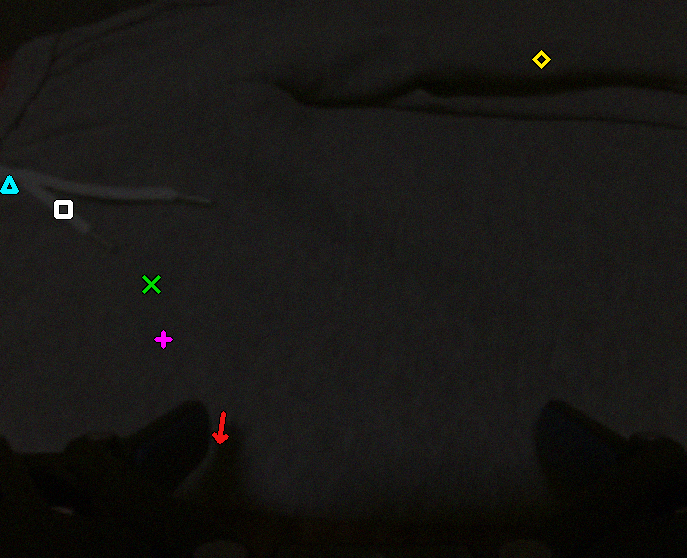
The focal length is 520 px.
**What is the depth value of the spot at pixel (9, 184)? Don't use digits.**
twenty-six centimetres

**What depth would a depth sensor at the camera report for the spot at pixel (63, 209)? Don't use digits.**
twenty-five centimetres

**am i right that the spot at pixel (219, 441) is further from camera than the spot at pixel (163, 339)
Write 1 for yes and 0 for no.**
0

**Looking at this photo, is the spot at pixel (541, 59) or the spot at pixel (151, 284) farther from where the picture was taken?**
the spot at pixel (541, 59)

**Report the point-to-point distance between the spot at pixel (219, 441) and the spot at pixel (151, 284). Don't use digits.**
nine centimetres

